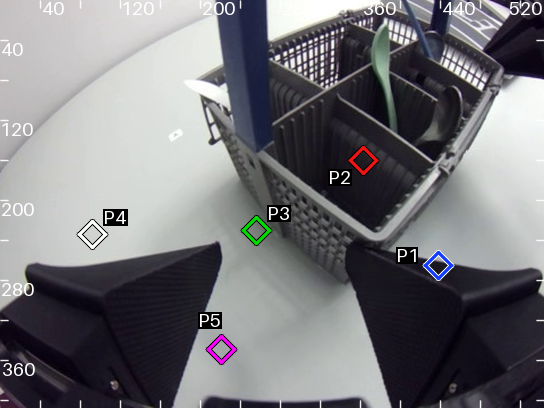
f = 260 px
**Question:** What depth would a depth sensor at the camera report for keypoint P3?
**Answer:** ~22.6 cm.

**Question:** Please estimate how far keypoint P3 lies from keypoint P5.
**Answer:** ~10.8 cm.

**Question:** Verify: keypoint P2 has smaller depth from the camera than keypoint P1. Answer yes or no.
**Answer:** No.

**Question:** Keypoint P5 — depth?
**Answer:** ~18.1 cm.

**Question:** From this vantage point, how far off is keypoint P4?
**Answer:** ~24.9 cm.

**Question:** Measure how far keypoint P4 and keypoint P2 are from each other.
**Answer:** ~29.4 cm.

